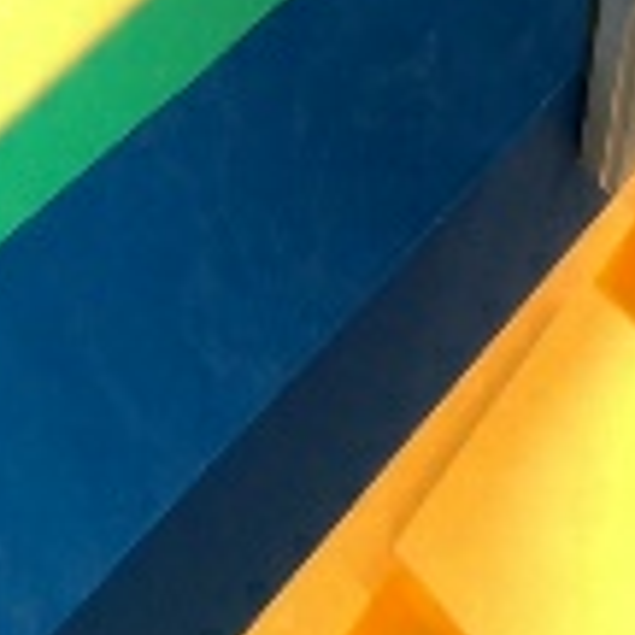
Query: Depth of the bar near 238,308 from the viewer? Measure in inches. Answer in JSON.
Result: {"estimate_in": 4.4}
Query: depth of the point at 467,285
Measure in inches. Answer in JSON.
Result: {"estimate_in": 5.0}
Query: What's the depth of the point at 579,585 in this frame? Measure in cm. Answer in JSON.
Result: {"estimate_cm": 19.4}
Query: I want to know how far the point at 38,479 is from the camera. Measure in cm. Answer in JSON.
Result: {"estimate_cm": 10.5}
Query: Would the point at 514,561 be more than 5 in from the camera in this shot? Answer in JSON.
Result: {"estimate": true}
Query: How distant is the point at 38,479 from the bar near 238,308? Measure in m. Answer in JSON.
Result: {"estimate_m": 0.025}
